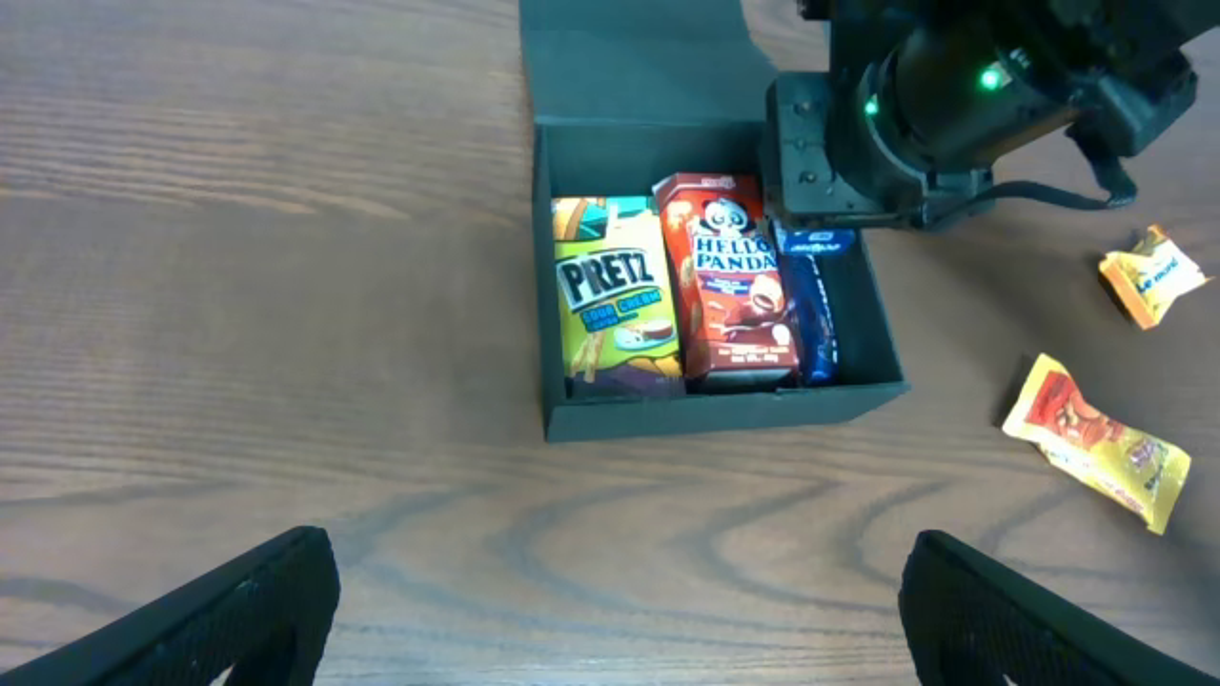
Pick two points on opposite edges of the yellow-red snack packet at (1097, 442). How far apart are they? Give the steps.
Physical size ≈ 12.3 cm
Edges: (1020, 390), (1177, 495)
Size in the image = √((1177 - 1020)² + (495 - 390)²) = 189 px
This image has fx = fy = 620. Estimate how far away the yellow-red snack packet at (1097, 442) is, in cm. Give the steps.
Distance = focal length × physical size / size in the image = 620 × 12.3 / 189 = 40.3 cm
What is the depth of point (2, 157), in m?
0.399
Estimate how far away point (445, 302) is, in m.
0.408
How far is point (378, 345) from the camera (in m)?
0.390
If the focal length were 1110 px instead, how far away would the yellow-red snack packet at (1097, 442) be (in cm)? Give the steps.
Distance = focal length × physical size / size in the image = 1110 × 12.3 / 189 = 72.2 cm
